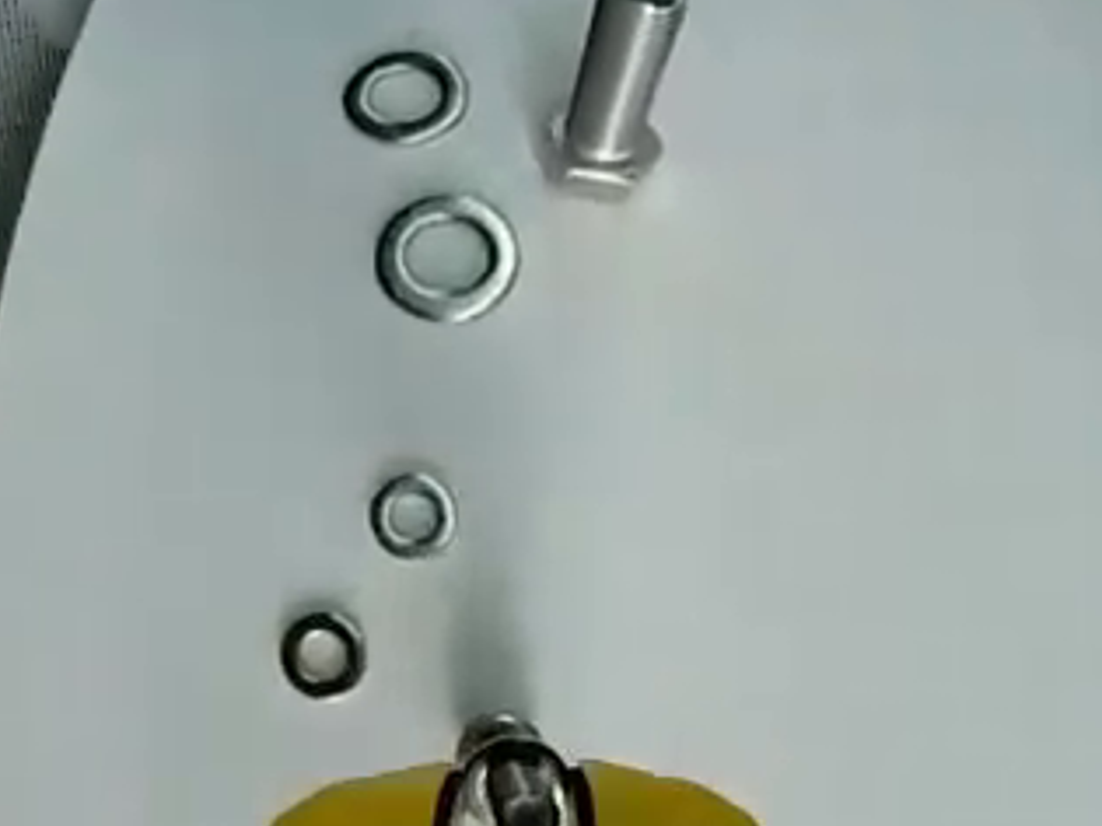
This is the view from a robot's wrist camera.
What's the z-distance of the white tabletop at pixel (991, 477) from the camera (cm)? About 17.7cm
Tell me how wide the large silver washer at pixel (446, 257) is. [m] About 0.036m
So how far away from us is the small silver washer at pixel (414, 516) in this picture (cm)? About 16.8cm
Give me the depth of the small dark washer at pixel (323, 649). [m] About 0.160m
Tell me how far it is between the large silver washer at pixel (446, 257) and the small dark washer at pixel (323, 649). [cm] About 10.0cm
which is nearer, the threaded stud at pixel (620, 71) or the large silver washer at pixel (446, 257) The threaded stud
